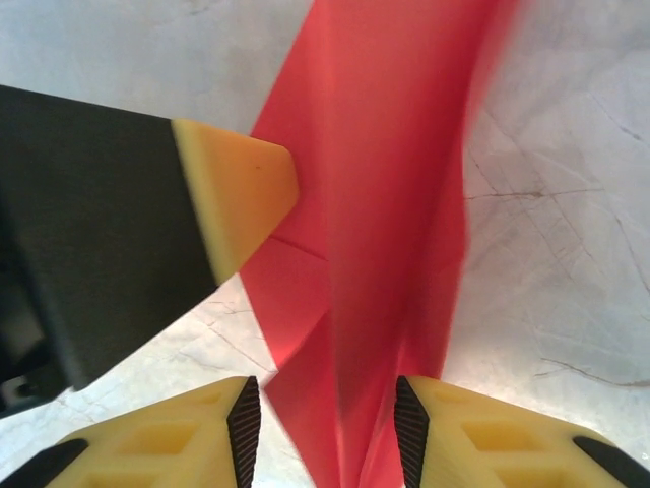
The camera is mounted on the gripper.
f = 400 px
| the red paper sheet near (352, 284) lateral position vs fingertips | right: 0.008 m |
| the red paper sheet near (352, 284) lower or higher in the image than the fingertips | higher |
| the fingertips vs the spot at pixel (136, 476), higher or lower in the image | higher |
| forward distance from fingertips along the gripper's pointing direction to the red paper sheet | 0.038 m |
